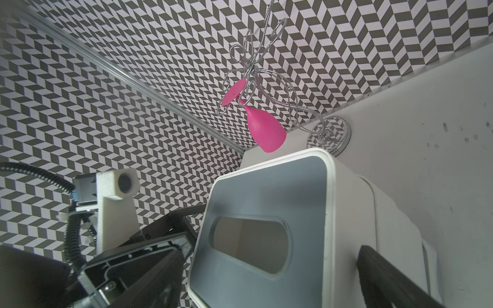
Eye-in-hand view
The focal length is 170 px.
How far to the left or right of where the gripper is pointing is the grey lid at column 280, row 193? That's 1.3 cm to the right.
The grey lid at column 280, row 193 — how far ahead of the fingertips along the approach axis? That'd be 4.1 cm.
